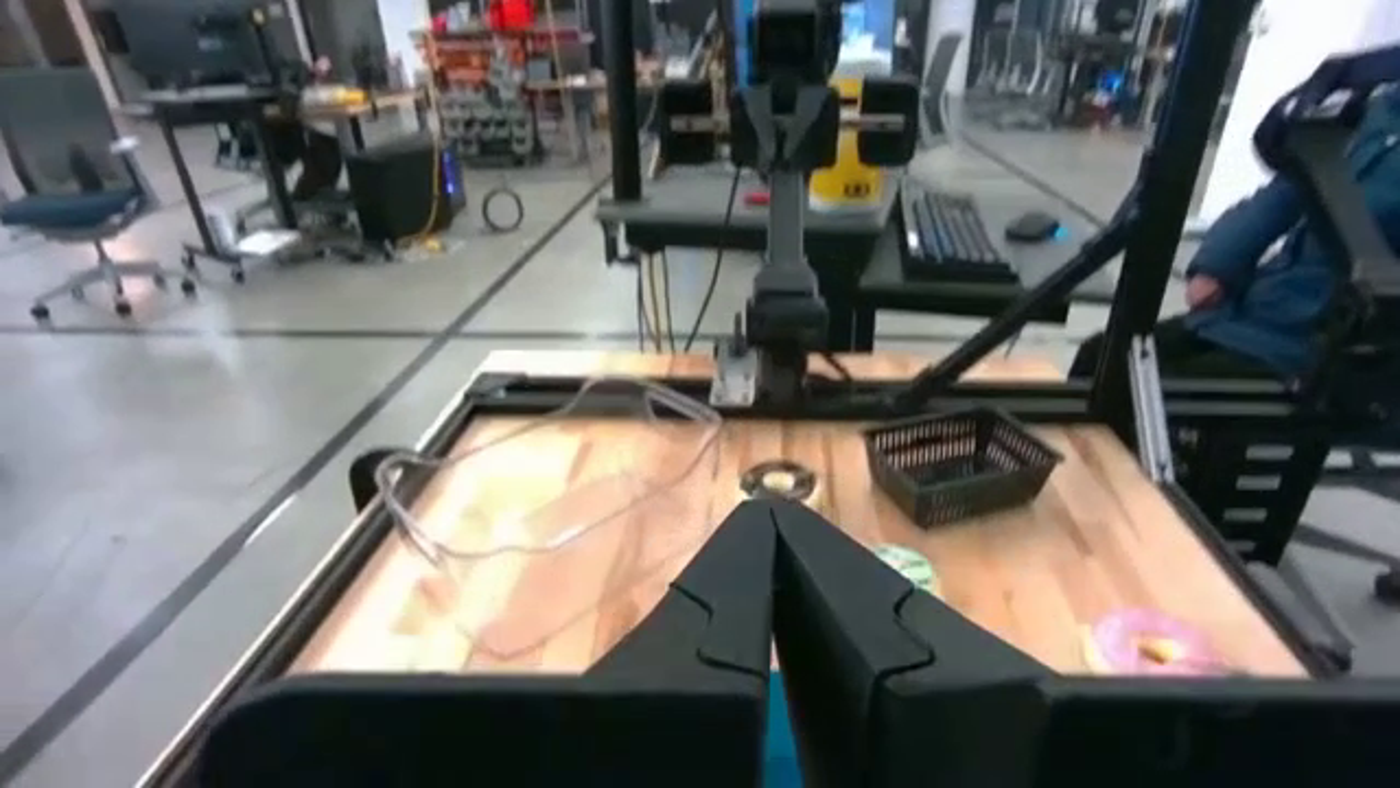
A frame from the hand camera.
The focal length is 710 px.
Operator: How far back from the lens is the black basket? (in cm) Just the number.
Robot: 61.8
Operator: How much is the width of the black basket? (in cm) Just the number.
Robot: 16.1
